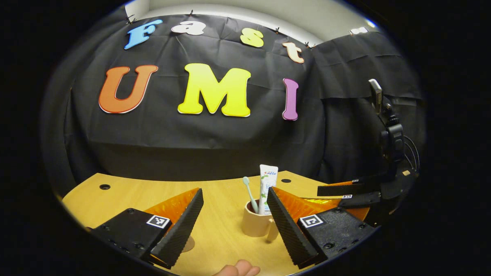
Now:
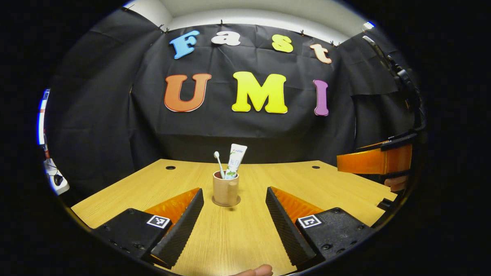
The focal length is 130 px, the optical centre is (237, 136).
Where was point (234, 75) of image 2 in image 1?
[186, 67]
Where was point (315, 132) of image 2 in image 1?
[281, 139]
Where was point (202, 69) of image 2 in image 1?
[150, 60]
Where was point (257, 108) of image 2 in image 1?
[211, 110]
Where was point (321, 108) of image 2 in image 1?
[290, 111]
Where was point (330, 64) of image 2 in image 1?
[302, 64]
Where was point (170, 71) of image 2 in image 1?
[114, 62]
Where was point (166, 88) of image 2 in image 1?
[104, 83]
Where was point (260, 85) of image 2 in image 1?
[218, 80]
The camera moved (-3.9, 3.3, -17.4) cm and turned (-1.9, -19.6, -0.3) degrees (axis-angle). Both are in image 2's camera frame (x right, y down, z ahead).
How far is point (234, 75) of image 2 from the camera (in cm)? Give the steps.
Match in image 1: (186, 67)
Lens distortion: too large to triangulate
Depth by eye ≈ 70.5 cm
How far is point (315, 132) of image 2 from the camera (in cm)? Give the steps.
Match in image 1: (281, 139)
Lens distortion: too large to triangulate
Depth by eye ≈ 76.5 cm
